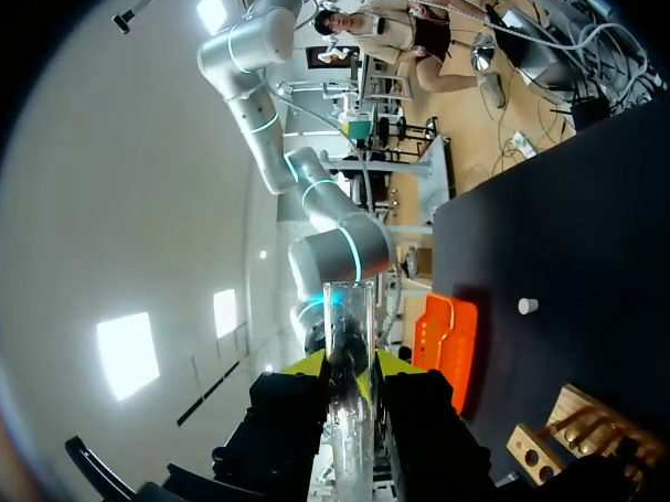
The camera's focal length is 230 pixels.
Depth comparison between the surface at (x=405, y=265) and the tube at (x=348, y=364): which is farther?
the surface at (x=405, y=265)

Distance of the surface at (x=274, y=83) from the lens? No need to be exact. Write numbers in words.
four hundred eighteen centimetres

What's the distance to the surface at (x=282, y=318) from the camera position? No need to be exact. Write numbers in words.
five hundred twenty-two centimetres

How much distance lies between the tube at (x=348, y=364) and the surface at (x=274, y=83), point to point? No need to be exact. Write numbers in words.
five hundred seventy-nine centimetres

I need the actual distance from the surface at (x=405, y=265) to the surface at (x=243, y=179), not the on-screen one. No need to be exact. Write numbers in words.
two hundred ninety-three centimetres

For the log: distance between the surface at (x=384, y=65) and the surface at (x=282, y=318)? No need to be exact. Write numbers in words.
six hundred thirty-one centimetres

The surface at (x=486, y=160) is how far from the camera? No need to be exact. Write numbers in words.
one hundred thirty-five centimetres

